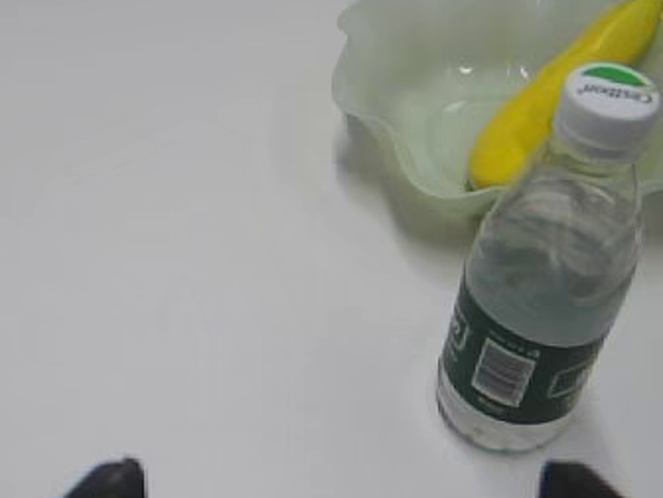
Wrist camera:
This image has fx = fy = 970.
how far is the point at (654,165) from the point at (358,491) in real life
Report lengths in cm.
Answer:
24.9 cm
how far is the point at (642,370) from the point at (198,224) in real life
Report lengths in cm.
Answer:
22.7 cm
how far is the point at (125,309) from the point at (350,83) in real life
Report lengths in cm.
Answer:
17.0 cm
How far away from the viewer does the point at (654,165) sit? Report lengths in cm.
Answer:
52.1 cm
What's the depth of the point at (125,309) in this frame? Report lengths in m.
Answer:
0.453 m
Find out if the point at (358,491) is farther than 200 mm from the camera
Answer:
Yes
